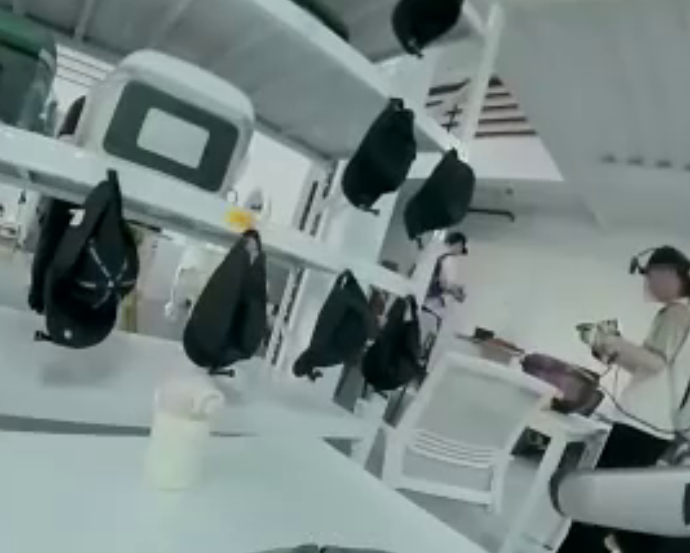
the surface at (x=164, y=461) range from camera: 369 mm
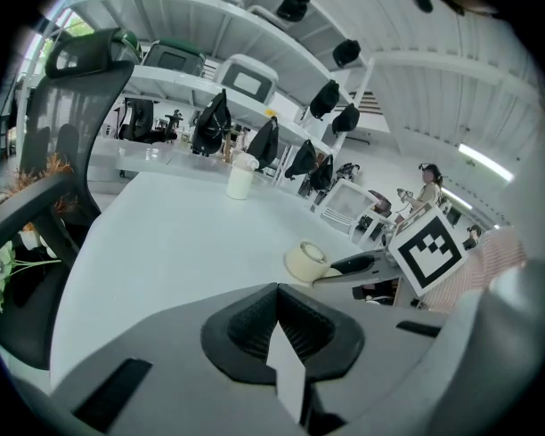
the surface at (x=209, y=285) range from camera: 140 mm
